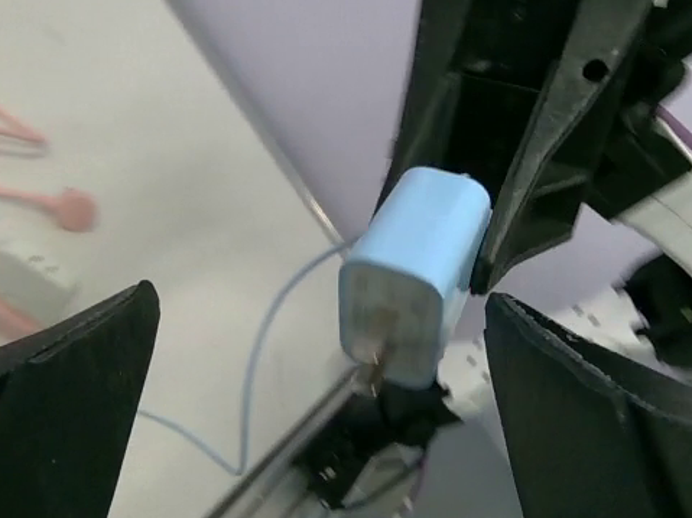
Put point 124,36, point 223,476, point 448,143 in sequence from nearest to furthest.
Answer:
1. point 448,143
2. point 223,476
3. point 124,36

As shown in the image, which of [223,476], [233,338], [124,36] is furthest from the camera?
[124,36]

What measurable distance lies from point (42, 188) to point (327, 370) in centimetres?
37.7

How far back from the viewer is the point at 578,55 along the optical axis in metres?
0.182

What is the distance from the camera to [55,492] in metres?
0.099

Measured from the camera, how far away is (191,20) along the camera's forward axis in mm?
923

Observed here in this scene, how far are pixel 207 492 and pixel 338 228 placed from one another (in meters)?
0.506

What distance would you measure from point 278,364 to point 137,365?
1.705 feet

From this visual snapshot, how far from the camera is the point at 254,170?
80.4 centimetres

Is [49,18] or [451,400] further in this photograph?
[49,18]

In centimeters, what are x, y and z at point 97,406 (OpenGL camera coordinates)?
(-5.0, -3.0, -11.5)

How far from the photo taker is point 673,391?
8.4cm

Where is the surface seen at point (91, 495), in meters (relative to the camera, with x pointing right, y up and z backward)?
(-0.051, -0.047, -0.114)

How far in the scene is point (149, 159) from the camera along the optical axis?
66.2 centimetres

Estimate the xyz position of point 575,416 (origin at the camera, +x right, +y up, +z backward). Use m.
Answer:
(0.037, -0.025, -0.092)

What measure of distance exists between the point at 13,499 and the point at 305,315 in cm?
63.8

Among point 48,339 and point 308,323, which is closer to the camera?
point 48,339

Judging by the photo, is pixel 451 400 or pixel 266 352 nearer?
pixel 451 400

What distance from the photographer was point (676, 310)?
476 millimetres

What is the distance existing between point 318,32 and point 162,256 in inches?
17.54

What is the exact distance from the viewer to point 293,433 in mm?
614

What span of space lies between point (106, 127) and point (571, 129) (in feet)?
1.908

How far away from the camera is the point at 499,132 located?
0.217m
